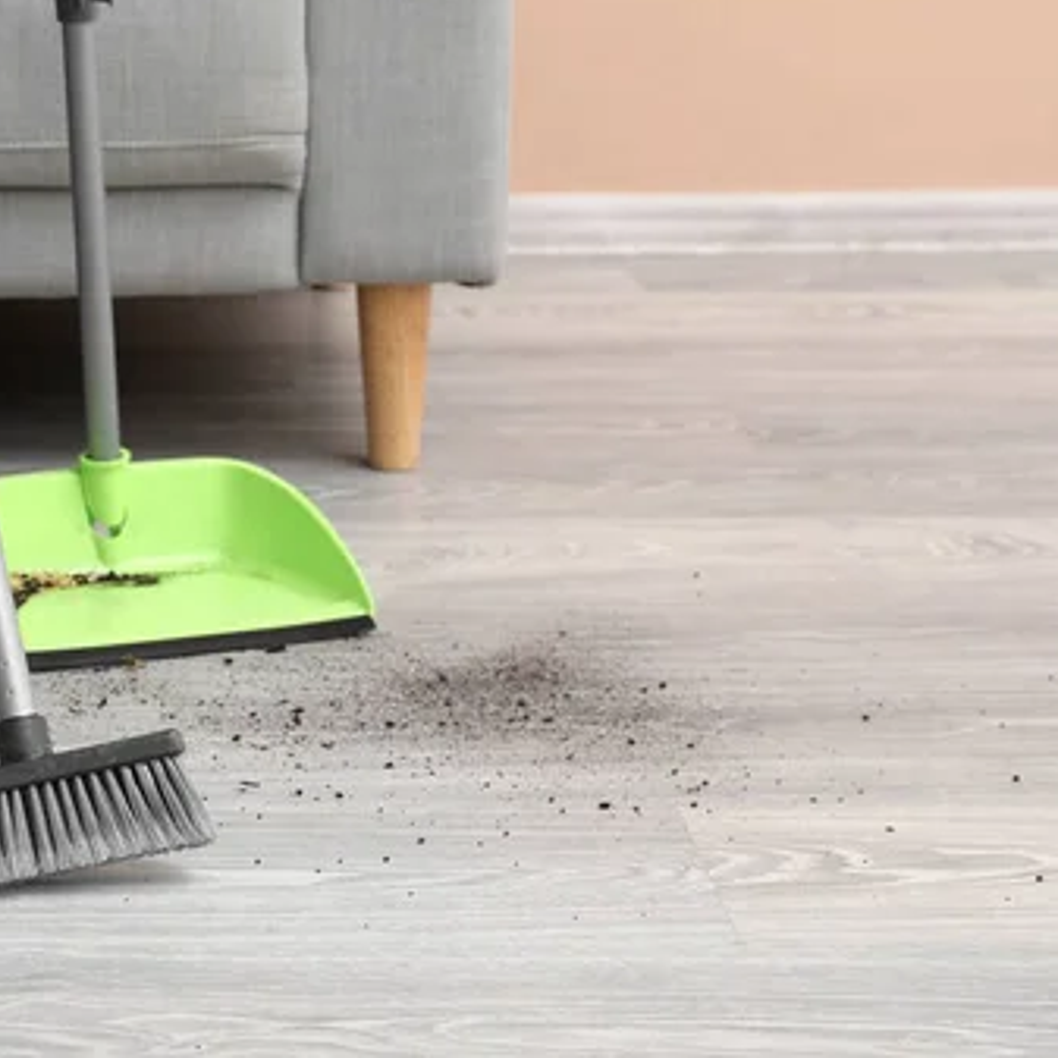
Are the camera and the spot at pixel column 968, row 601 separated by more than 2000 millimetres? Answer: Yes
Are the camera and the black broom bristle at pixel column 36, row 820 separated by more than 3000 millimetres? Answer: No
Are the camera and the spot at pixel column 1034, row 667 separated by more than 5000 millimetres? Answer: No
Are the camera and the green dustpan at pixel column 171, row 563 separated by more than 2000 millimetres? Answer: Yes
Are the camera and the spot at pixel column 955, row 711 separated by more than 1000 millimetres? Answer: Yes
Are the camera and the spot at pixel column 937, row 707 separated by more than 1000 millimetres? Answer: Yes
